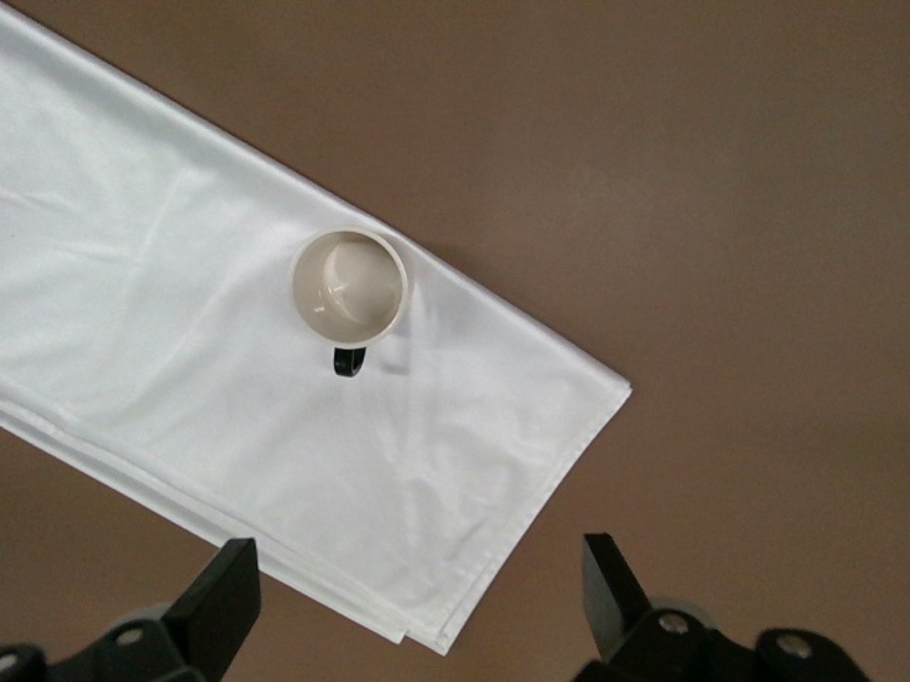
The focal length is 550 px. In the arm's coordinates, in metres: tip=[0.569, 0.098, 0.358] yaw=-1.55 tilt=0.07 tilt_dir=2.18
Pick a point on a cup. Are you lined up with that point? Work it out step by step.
Cup: pixel (349, 276)
Where the gripper would land: (464, 349)
Gap right in the image: about -0.106 m
Gap up in the image: about 0.069 m
Image right, in the arm's axes = (cos(yaw), sin(yaw)) = (cos(-1.55), sin(-1.55)) = (0.021, -1.000)
Image up, in the arm's axes = (-sin(yaw), cos(yaw)) = (1.000, 0.021)
Move = gap right * image right + gap up * image up = -0.106 * (0.021, -1.000) + 0.069 * (1.000, 0.021) = (0.067, 0.107) m
Target = tip + move = (0.569, 0.098) + (0.067, 0.107) = (0.636, 0.205) m
Length of the move = sqrt(0.067^2 + 0.107^2) = 0.126 m
Lined up (within 0.02 m)? 0.126 >= 0.02, so no
